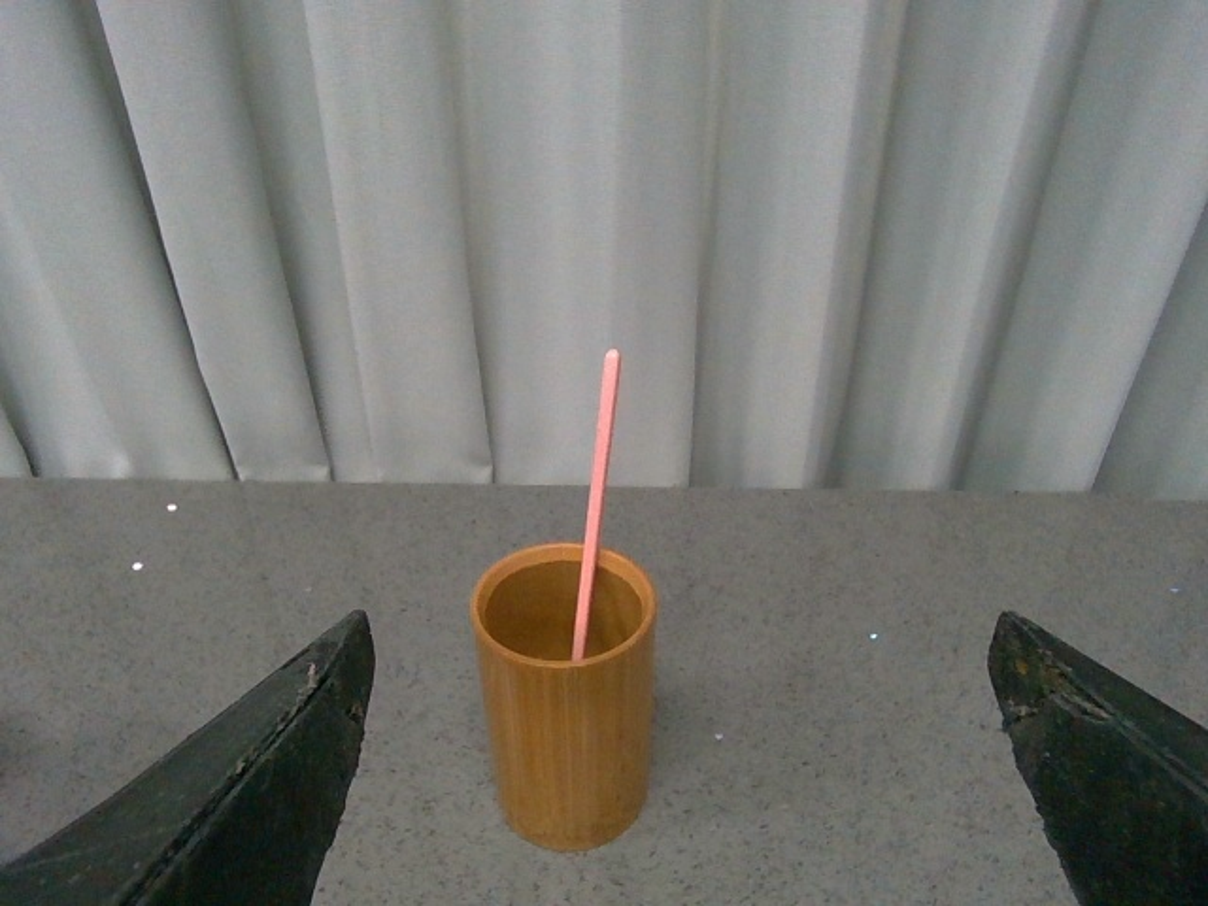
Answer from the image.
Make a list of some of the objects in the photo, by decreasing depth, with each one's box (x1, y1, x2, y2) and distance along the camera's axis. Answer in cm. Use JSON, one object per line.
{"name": "gray curtain", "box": [0, 0, 1208, 496], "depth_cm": 59.2}
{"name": "pink stick", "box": [572, 349, 621, 661], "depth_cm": 35.8}
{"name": "brown cup", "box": [472, 544, 657, 851], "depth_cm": 32.7}

